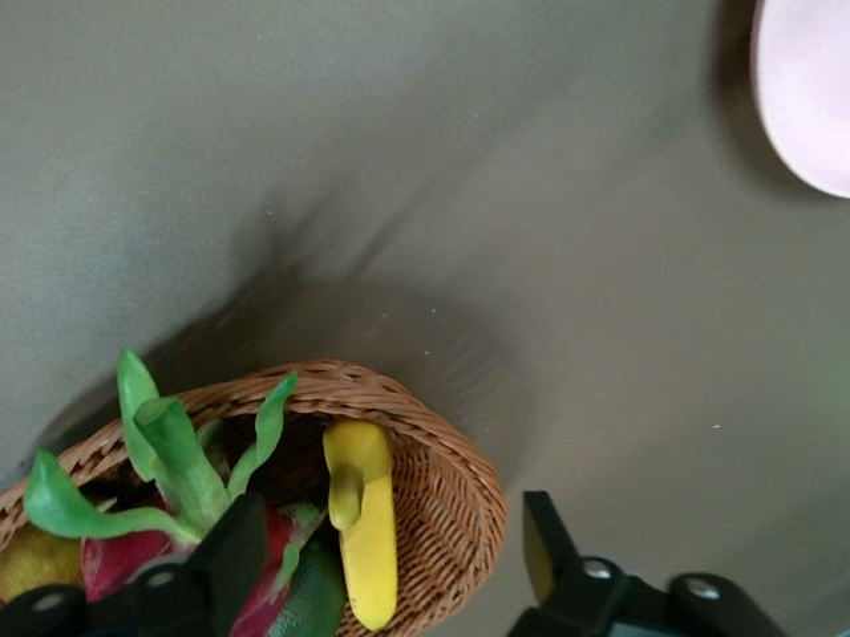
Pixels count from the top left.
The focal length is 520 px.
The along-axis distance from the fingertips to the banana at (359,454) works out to 9.0 cm.
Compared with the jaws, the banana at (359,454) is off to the left.
